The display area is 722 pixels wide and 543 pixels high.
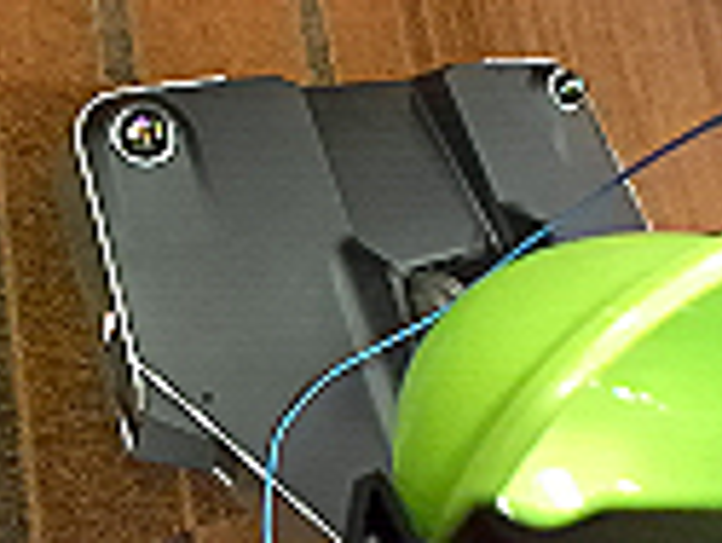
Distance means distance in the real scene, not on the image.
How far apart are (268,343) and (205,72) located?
534 millimetres

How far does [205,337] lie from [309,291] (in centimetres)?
10.0

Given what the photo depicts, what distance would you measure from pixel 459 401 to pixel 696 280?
54 millimetres

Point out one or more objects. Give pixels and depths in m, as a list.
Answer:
- bright green bowl (609, 389): 0.167 m

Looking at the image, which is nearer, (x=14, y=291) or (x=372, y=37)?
(x=14, y=291)

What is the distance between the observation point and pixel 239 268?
45.0cm

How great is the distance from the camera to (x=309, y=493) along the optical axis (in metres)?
0.404

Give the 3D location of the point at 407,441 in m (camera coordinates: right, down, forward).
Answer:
(0.011, 0.043, 0.134)

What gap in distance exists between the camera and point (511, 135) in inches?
25.32

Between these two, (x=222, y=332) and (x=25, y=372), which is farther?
(x=25, y=372)

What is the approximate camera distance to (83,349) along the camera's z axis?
654 millimetres

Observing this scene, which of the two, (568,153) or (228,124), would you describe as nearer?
(228,124)

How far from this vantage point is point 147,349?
1.319ft

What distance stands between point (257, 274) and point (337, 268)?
0.248 feet

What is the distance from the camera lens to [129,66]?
29.09 inches

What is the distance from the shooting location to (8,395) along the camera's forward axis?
61.2cm

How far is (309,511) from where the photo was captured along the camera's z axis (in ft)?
1.306

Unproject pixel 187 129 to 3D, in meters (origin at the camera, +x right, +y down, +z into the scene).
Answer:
(-0.157, -0.128, 0.462)
